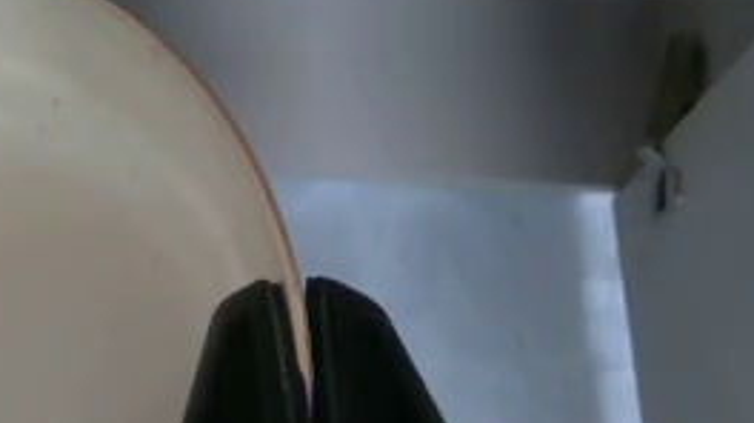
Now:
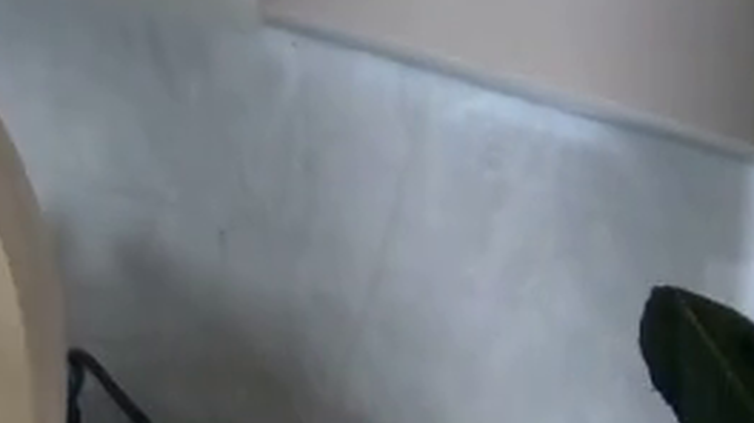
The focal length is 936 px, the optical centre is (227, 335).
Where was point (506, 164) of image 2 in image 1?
[355, 237]
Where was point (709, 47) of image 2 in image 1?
[454, 110]
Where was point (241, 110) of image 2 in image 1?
hidden
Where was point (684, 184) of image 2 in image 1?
[516, 224]
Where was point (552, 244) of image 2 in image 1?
[410, 300]
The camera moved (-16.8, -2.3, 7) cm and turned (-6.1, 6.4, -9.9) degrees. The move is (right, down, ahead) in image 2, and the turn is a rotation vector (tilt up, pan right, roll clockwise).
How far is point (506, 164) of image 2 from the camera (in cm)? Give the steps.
Match in image 1: (355, 237)
Lens distortion: small
Without the rotation = (355, 237) rotated by (6.1, -6.4, 9.9) degrees = (275, 151)
Parallax in x = 275 - 506 = -231 px
Pixels from centre = 275 - 227 = 48 px
Depth = (focal length × move right - pixels from centre × move ahead) / parallax = (936 × (-16.8) - 48 × 7) / (-231) = (-15724.8 - 336) / (-231) = -16060.8 / (-231) = 69.5 cm
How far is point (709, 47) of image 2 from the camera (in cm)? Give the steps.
Match in image 1: (454, 110)
Lens distortion: small
Without the rotation = (454, 110) rotated by (6.1, -6.4, 9.9) degrees = (395, 43)
Parallax in x = 395 - 709 = -314 px
Pixels from centre = 395 - 227 = 168 px
Depth = (focal length × move right - pixels from centre × move ahead) / parallax = (936 × (-16.8) - 168 × 7) / (-314) = (-15724.8 - 1176) / (-314) = -16900.8 / (-314) = 53.8 cm
